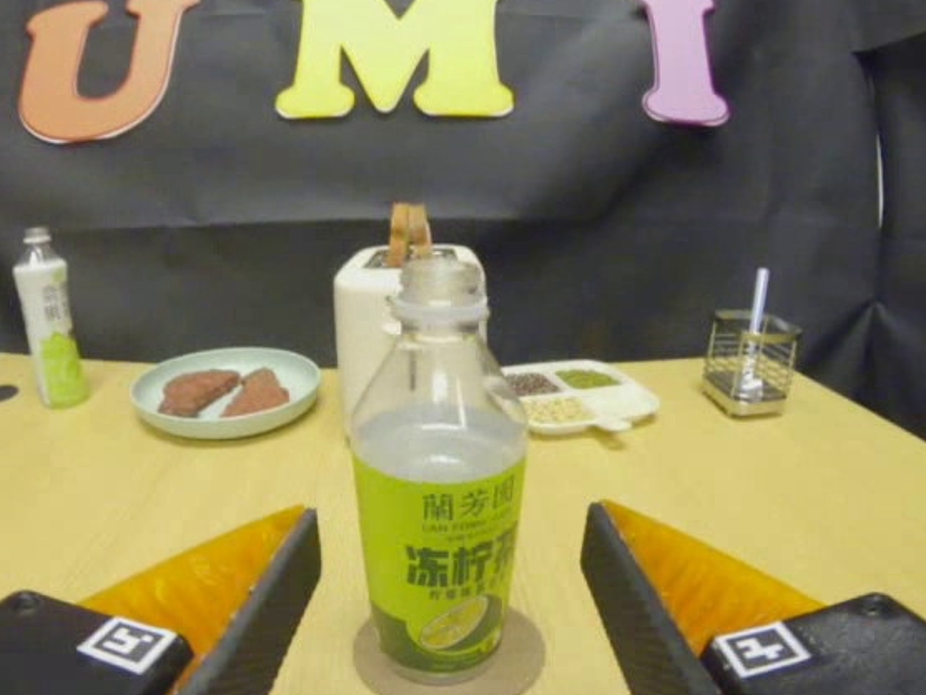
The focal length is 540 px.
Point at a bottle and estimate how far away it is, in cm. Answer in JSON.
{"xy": [438, 413], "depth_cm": 15.8}
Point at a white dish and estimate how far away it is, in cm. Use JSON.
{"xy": [290, 366], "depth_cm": 56.3}
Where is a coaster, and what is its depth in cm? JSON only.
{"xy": [504, 679], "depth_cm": 18.1}
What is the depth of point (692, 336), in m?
0.80
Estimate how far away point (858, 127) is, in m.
0.75
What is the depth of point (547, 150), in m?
0.71
